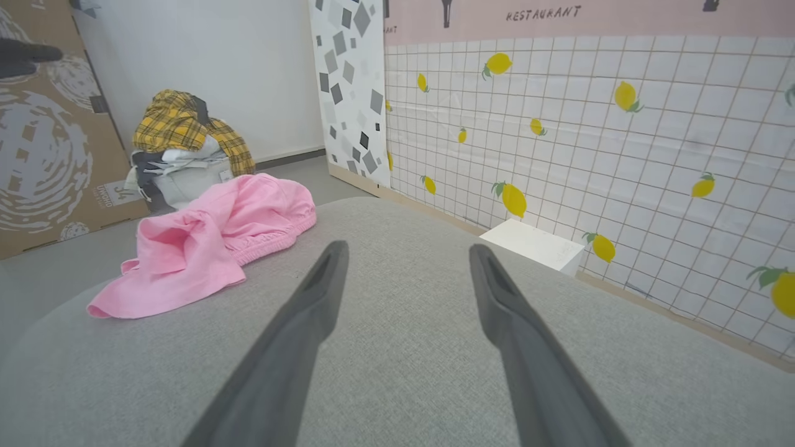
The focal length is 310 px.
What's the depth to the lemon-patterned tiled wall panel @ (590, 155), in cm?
Somewhere near 69.0 centimetres.
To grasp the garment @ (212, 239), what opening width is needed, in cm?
Maybe 9.6 centimetres.
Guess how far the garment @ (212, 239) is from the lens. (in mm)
That's 321 millimetres.
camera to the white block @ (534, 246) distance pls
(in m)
Approximately 0.780 metres.
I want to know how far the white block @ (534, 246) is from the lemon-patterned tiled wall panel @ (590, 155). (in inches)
That's roughly 9.7 inches.
